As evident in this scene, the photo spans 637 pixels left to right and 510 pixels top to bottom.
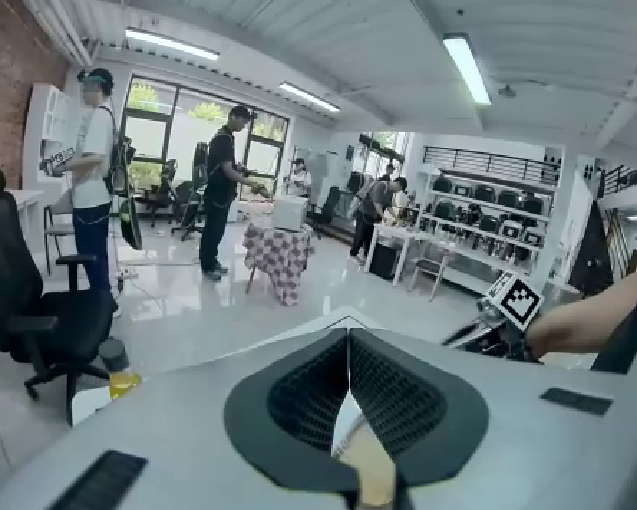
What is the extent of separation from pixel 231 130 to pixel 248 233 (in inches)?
43.68

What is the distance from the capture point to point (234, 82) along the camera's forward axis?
3.867m

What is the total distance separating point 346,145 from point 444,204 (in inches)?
131.73

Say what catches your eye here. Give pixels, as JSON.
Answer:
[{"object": "chair", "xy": [9, 305]}]

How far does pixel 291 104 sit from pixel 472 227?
5082mm

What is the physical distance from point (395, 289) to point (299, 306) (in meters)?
1.577

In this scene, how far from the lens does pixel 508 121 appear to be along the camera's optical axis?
8.377 feet

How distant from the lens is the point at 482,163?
572.7cm

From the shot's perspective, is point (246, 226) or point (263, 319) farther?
point (246, 226)

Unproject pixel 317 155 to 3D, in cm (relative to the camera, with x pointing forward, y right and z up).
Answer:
(526.3, -6.2, 255.4)

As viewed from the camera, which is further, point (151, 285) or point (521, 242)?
point (521, 242)

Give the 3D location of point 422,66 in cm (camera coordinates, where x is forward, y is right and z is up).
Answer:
(205.6, 134.0, 252.2)

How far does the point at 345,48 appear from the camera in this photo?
2.125 m

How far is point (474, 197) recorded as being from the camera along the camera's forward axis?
299.2 cm

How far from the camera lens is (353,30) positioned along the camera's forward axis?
1731mm

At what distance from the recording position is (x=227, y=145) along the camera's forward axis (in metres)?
1.940

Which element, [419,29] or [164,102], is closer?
[419,29]

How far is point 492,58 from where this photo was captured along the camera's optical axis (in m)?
1.359
